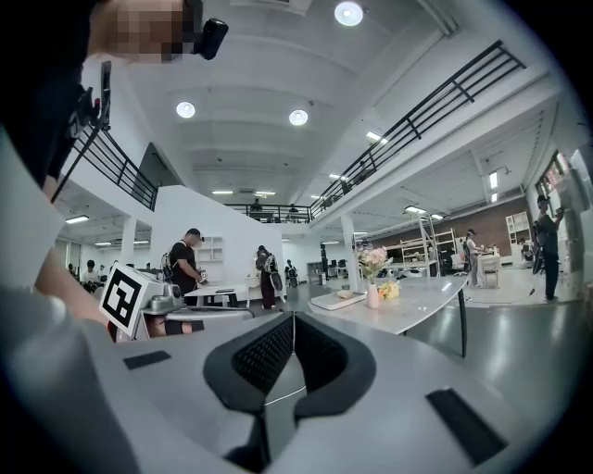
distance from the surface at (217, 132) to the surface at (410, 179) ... 6.26 metres
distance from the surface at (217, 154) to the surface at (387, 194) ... 6.60 metres
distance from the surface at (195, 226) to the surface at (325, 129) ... 5.31 metres
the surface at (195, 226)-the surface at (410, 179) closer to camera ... the surface at (410, 179)
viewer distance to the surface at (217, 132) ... 4.06 metres
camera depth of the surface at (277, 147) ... 5.30 metres
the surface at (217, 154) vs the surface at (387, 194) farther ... the surface at (217, 154)
